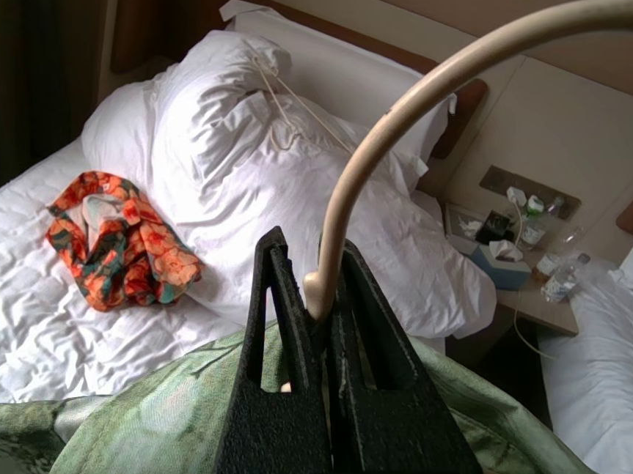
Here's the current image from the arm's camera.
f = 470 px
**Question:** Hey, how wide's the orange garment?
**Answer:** 235 mm

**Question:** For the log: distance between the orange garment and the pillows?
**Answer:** 360 mm

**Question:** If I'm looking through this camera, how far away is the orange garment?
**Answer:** 991 mm

